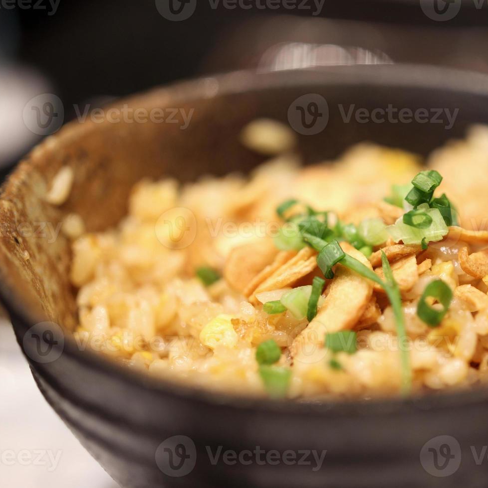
Relative to the camera, is the green onion sliver at 437,296 farther off than the fried rice? (Y/N)
N
what is distance of pixel 201,251 to the camera
Use mm.
200
From where this photo was taken, how far away is the fried garlic chip at 337,304? Use mm.
149
Depth difference? pixel 265,328 vs. pixel 351,382. Use mm.
22
Pixel 363,418 closer than 300 mm to the lens? (Y/N)
Y
